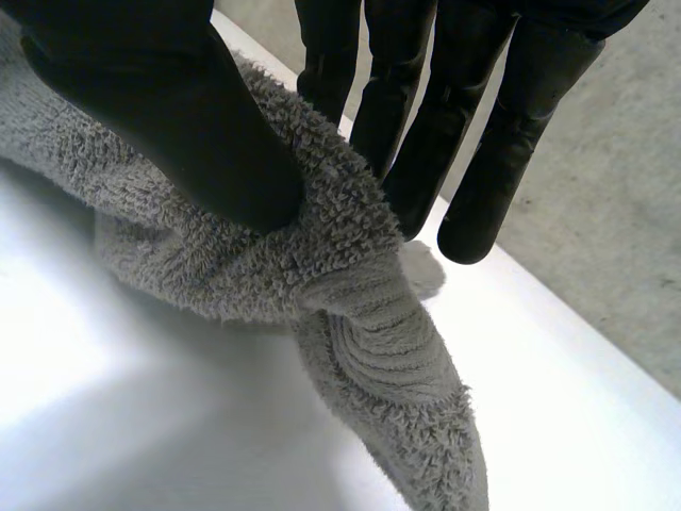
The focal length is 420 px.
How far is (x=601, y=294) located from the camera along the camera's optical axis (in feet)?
1.902

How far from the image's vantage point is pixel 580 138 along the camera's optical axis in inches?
22.41

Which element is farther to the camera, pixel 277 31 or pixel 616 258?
pixel 277 31

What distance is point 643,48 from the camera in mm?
520

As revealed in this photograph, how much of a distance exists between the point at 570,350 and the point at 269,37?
0.769 m

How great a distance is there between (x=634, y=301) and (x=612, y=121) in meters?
0.242

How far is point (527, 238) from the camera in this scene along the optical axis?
0.624m

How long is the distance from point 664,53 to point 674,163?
134 millimetres

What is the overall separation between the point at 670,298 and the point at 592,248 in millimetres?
110

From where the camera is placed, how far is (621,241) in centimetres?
55.9

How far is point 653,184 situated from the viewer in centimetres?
53.2

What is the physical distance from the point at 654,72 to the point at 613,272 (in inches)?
10.09

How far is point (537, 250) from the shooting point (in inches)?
24.34

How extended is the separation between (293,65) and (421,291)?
0.620 m

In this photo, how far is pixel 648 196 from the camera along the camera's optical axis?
53.7 cm

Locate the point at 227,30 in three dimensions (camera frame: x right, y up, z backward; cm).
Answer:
(-21.0, 42.5, -79.8)

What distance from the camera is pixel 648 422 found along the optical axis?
1.430 feet

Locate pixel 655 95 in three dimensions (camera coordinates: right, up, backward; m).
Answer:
(0.400, 0.196, -0.520)

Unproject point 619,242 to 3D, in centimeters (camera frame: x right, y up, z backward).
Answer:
(38.2, 1.3, -56.0)

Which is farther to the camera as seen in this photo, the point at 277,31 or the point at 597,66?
the point at 277,31

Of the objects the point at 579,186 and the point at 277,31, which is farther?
the point at 277,31
